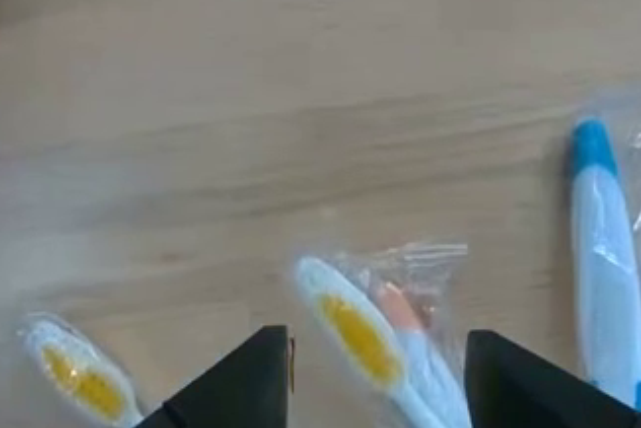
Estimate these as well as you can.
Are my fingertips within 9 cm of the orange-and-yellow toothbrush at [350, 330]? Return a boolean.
True
